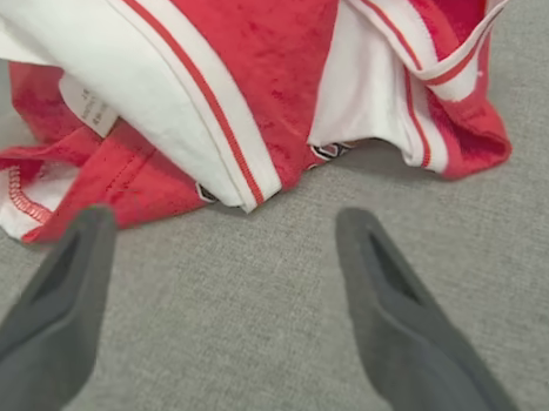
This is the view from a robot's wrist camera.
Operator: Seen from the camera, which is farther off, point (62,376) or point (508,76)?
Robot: point (508,76)
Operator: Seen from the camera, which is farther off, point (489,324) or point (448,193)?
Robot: point (448,193)
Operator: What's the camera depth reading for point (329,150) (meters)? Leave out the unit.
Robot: 0.238
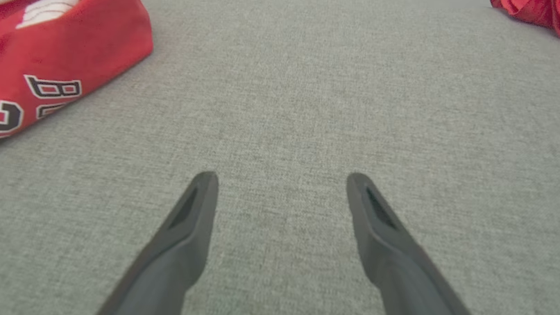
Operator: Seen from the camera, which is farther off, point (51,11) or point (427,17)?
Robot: point (427,17)
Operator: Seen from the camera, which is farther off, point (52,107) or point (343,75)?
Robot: point (343,75)
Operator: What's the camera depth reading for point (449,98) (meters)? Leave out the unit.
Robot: 0.191
